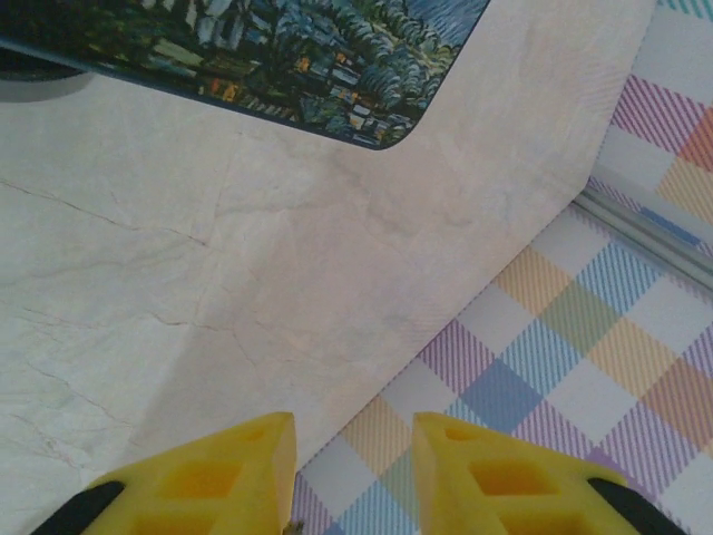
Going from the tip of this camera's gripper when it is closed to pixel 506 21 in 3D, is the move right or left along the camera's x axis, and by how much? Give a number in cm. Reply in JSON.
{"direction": "right", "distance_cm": 9.3}

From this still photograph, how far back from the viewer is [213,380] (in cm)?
30.3

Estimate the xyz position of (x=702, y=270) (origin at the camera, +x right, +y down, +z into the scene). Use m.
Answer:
(0.506, 0.002, 0.621)

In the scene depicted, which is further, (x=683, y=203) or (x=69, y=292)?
(x=683, y=203)

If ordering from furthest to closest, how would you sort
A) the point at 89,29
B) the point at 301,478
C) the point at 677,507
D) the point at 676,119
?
the point at 301,478
the point at 677,507
the point at 676,119
the point at 89,29

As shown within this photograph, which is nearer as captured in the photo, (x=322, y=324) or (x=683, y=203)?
(x=322, y=324)

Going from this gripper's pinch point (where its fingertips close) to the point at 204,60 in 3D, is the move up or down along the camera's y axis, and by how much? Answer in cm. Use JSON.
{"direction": "up", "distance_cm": 7.2}

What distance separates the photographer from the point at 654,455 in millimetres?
581

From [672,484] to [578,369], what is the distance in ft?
0.570

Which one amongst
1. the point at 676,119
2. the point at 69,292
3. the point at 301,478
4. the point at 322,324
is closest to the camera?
the point at 69,292

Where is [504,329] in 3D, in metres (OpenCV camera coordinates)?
(0.244, 0.096, 0.692)

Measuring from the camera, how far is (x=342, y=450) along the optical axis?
0.688m

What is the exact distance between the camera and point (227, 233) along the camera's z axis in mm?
218

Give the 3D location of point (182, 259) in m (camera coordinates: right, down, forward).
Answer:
(-0.080, -0.005, 0.209)

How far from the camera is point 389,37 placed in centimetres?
10.1

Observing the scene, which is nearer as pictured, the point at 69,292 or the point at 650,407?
the point at 69,292

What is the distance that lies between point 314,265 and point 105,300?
0.133 meters

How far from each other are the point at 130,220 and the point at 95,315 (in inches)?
2.07

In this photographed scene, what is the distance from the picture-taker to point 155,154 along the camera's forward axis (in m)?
0.165

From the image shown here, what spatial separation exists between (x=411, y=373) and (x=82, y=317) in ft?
1.889

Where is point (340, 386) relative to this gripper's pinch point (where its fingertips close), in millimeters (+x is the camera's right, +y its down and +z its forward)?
(-12, 98, 406)

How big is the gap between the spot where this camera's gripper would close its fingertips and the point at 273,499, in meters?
0.026

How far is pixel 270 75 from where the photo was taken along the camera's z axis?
0.087m

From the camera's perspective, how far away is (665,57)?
0.443 m

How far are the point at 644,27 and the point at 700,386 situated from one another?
1.566ft

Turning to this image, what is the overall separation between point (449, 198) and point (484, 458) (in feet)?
1.038

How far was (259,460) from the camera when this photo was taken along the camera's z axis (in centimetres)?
6.9
